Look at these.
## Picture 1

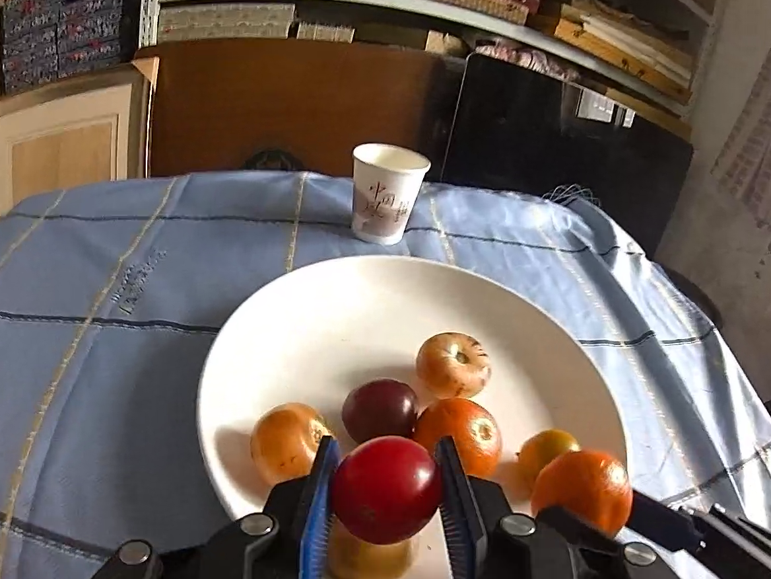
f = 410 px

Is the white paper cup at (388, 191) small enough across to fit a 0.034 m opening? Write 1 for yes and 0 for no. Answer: 0
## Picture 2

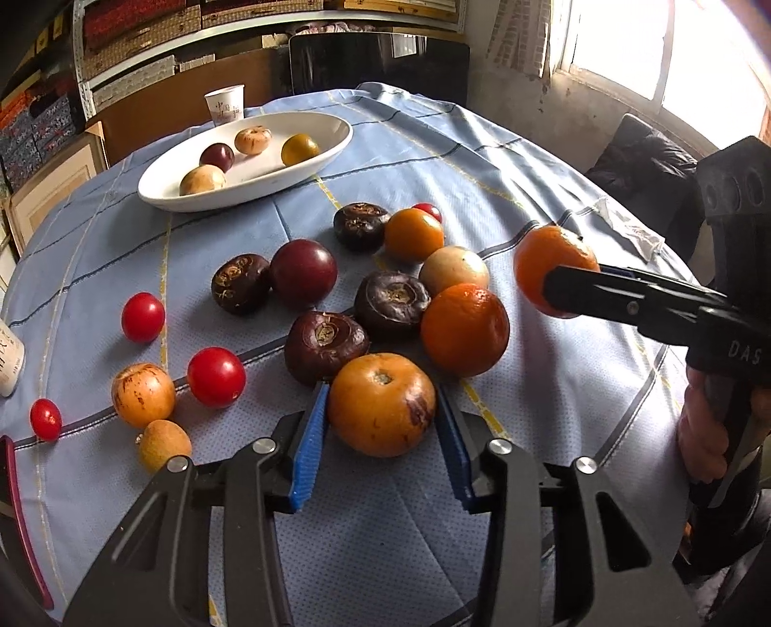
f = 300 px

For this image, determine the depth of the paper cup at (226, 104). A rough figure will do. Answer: 0.35 m.
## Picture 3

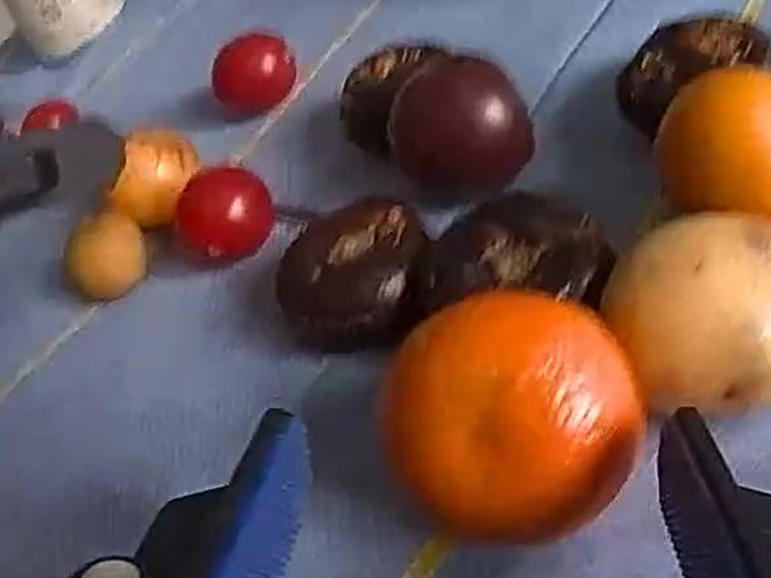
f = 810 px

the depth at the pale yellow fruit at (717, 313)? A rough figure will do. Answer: 0.14 m.
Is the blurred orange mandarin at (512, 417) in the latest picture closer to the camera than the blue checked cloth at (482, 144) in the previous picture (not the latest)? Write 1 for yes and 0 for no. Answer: 1
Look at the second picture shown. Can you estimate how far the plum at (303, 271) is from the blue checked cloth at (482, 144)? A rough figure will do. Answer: 0.35 m.
